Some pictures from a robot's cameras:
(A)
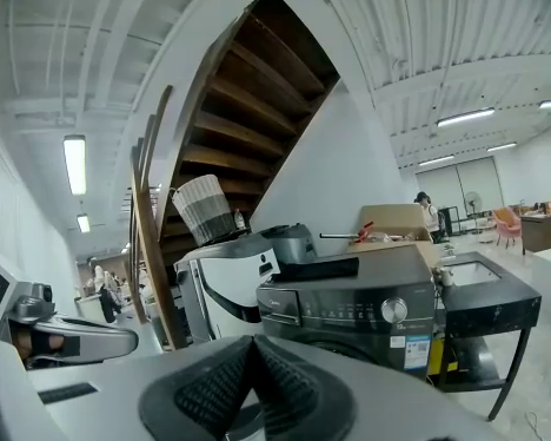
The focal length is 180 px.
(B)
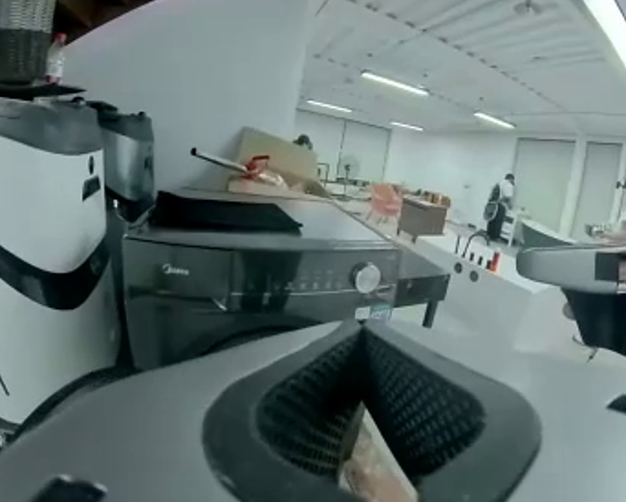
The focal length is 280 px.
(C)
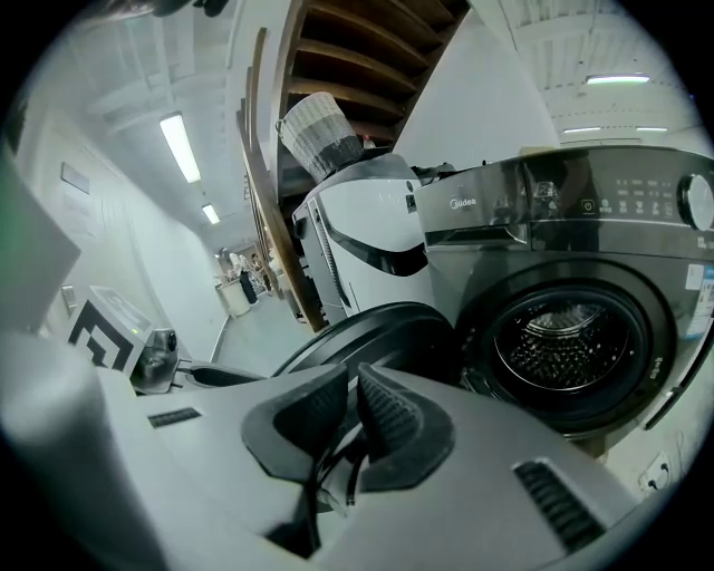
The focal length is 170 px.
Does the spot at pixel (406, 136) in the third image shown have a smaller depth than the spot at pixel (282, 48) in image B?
yep
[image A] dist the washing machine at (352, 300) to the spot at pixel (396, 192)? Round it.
193 cm
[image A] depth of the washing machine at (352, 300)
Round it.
44 cm
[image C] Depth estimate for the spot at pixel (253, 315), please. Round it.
307 cm
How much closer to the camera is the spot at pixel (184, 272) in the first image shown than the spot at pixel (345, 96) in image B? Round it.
390 cm
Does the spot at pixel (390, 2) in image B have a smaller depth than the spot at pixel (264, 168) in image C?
nope
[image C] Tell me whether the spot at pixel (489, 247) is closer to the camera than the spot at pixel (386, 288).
yep
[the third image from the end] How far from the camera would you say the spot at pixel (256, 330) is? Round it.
89 cm
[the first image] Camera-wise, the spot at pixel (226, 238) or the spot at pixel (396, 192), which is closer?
the spot at pixel (226, 238)
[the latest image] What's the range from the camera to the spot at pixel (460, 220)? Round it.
26 cm
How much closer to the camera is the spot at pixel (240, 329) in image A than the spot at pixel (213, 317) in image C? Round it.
164 cm
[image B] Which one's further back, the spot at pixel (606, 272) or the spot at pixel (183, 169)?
the spot at pixel (183, 169)
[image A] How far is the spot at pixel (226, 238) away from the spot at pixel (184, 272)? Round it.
39 cm
